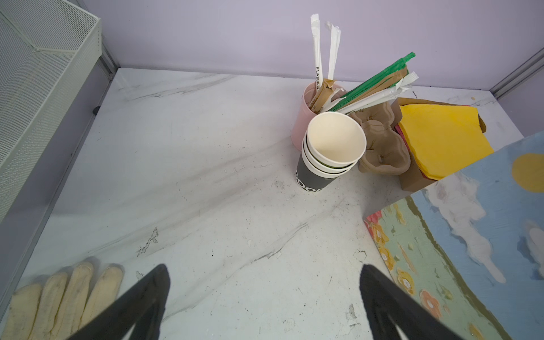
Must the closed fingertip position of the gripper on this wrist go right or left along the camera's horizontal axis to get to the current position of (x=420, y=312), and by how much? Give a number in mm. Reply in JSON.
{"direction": "right", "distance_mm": 53}

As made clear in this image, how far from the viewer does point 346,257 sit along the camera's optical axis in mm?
345

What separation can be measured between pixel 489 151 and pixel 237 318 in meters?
0.609

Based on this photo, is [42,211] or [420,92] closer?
[42,211]

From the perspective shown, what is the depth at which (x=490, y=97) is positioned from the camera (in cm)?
59.2

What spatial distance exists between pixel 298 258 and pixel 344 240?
0.314 ft

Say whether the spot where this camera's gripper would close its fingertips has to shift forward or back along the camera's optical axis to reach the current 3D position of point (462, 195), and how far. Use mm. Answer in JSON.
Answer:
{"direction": "forward", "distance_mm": 101}

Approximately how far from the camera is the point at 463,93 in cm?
59.2

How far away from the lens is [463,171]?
0.626ft

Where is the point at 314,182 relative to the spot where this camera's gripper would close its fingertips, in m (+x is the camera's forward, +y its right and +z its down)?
(0.238, 0.084, -0.027)

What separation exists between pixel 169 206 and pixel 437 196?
402 millimetres

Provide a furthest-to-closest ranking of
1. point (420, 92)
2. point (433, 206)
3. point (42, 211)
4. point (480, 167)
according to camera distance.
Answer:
point (420, 92) → point (42, 211) → point (433, 206) → point (480, 167)

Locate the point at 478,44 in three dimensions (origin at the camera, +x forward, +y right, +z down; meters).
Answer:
(0.511, 0.568, -0.308)

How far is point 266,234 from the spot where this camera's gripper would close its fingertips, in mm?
265

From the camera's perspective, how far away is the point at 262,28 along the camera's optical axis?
0.466 m

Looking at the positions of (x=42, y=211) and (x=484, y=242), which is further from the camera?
(x=42, y=211)

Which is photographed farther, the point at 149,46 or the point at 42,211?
the point at 149,46

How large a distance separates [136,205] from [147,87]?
0.291m

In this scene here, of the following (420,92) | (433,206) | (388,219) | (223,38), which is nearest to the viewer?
(433,206)

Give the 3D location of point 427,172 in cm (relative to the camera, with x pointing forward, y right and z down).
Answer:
(36.8, 31.0, 0.9)

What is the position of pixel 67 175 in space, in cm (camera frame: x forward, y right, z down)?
(37.0, -38.5, 1.5)

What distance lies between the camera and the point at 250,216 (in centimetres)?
36.3

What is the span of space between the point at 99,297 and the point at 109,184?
0.595 ft

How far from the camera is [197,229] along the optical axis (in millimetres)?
345

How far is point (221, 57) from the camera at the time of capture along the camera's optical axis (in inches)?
20.59

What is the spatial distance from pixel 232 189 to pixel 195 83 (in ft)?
0.991

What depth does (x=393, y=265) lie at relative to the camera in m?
0.306
